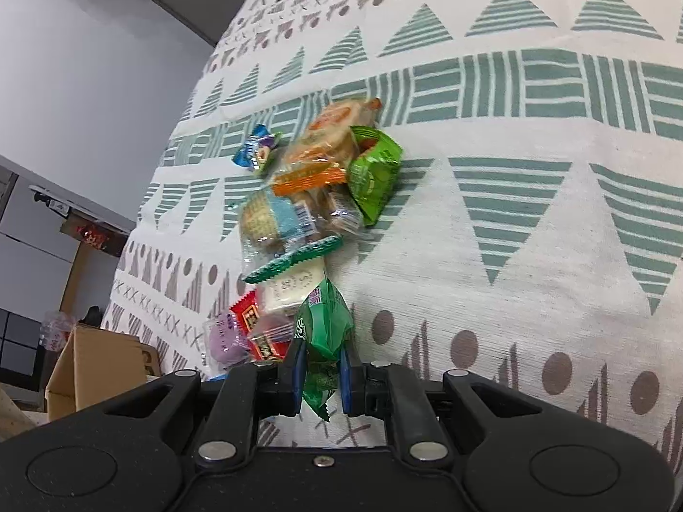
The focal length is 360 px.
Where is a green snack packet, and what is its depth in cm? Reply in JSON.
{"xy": [371, 178], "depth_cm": 20.1}
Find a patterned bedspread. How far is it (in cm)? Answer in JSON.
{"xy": [532, 252], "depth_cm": 14.9}
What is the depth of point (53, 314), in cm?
180.8
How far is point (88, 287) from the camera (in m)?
1.90
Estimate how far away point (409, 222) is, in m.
0.20
